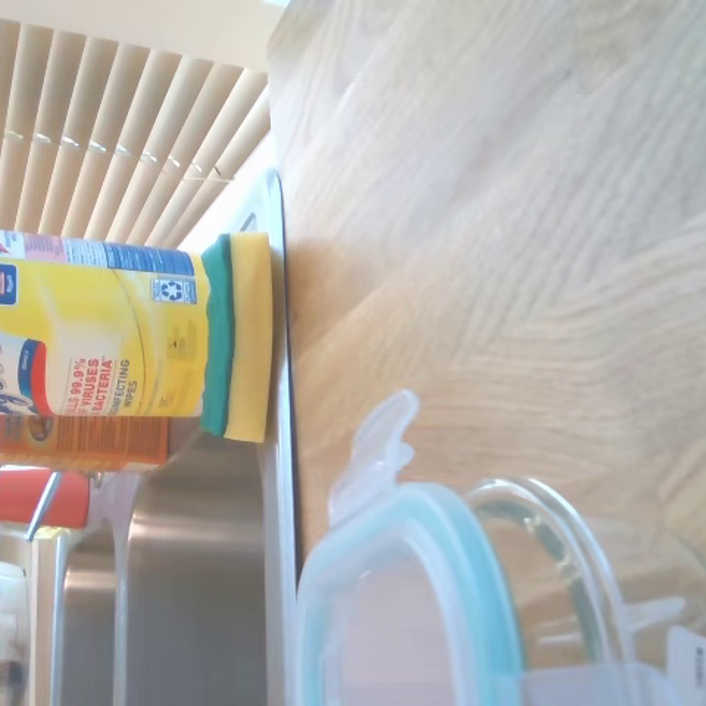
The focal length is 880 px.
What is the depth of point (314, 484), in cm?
40.8
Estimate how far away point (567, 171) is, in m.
0.254
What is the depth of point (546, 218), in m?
0.262
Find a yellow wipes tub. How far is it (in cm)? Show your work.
Position in the image: (15, 322)
Edges: (55, 413), (57, 237)
Span in pixels = sqrt((57 - 55)^2 + (413 - 237)^2) = 176 px
Actual span: about 10.1 cm
Distance from the camera = focal length * actual span / span in pixels = 880 * 10.1 / 176 = 50.5 cm
